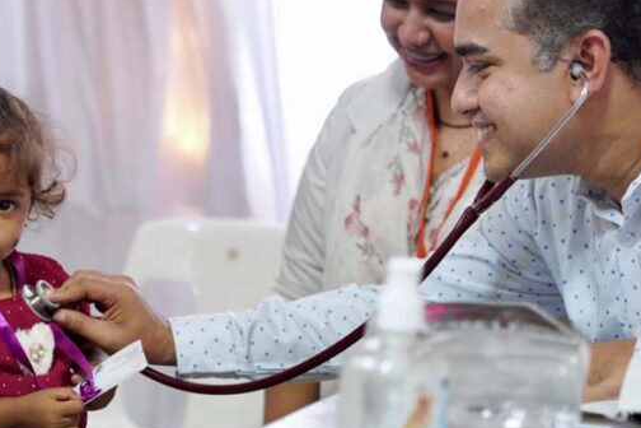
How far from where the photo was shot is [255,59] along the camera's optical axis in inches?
136

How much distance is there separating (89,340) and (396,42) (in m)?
0.99

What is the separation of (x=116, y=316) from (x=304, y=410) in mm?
564

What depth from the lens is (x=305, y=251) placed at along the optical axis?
2.83 metres

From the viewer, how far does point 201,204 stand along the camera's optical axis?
3.61m

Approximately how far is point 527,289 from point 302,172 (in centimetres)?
107

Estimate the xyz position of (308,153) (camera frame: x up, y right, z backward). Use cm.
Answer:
(14, -3, -319)

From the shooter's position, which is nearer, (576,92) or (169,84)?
(576,92)

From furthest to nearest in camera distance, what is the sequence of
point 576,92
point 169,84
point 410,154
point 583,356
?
point 169,84
point 410,154
point 576,92
point 583,356

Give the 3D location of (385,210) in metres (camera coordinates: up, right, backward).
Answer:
(0.01, 0.12, -2.67)

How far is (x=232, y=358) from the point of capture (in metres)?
2.05

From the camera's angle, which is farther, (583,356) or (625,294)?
(625,294)

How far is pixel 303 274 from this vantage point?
2816 mm

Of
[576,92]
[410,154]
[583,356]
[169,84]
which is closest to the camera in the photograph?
[583,356]

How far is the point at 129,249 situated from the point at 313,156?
99cm

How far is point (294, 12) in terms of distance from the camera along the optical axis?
11.2ft

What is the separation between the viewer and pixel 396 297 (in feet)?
3.64

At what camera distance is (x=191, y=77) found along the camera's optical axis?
356 cm

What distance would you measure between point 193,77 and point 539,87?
5.93 ft

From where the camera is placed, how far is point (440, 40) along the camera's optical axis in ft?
8.53

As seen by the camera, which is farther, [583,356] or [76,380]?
[76,380]

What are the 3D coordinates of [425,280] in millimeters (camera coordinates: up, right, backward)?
(-100, 157, -2131)

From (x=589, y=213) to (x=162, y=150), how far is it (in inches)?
71.0
